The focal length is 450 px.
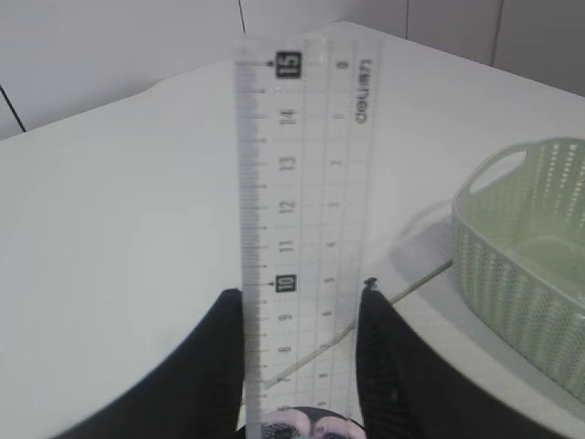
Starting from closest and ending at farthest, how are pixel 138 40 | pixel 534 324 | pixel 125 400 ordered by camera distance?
pixel 125 400 < pixel 534 324 < pixel 138 40

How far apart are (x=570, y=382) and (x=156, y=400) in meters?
0.30

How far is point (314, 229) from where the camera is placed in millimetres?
108

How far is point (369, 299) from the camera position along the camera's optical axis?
0.11 meters

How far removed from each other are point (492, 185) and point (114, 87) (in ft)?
2.06

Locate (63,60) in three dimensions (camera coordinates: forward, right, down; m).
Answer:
(0.687, -0.348, -0.218)

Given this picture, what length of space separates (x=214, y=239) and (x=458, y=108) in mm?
365

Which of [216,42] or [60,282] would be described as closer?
[60,282]

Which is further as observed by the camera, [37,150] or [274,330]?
[37,150]

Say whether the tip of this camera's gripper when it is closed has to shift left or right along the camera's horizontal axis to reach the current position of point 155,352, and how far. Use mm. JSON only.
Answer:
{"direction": "left", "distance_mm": 110}

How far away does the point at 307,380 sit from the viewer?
5.04 inches

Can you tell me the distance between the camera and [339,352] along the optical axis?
4.97 inches

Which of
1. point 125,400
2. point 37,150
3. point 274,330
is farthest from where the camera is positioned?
point 37,150

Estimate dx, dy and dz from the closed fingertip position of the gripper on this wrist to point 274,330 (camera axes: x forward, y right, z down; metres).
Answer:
(-0.003, -0.007, 0.001)

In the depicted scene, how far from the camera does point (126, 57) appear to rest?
73.4cm

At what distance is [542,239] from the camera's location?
397 millimetres

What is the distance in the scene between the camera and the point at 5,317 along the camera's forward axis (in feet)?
1.32

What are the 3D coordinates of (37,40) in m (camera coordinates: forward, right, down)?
(0.657, -0.369, -0.237)

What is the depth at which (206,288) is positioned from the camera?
402 mm

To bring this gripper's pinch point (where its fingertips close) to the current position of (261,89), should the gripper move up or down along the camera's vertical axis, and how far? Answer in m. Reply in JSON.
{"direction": "up", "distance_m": 0.056}

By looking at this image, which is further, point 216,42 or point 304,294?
point 216,42

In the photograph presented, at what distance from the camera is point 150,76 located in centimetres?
76.9

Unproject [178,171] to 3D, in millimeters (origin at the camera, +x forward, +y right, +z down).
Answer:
(553, -141, -41)

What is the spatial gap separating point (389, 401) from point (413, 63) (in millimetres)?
702

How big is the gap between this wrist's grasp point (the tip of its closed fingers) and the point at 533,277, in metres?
0.19

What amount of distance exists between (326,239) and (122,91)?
0.74 m

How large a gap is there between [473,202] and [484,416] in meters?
0.30
